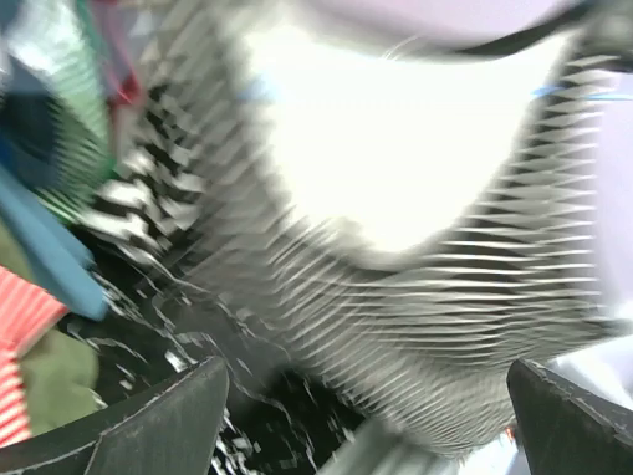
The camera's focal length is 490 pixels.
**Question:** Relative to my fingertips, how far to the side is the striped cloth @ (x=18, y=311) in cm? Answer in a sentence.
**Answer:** My estimate is 29 centimeters to the left.

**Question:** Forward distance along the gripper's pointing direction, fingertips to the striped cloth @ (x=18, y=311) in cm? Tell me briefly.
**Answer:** About 17 centimeters along the axis.

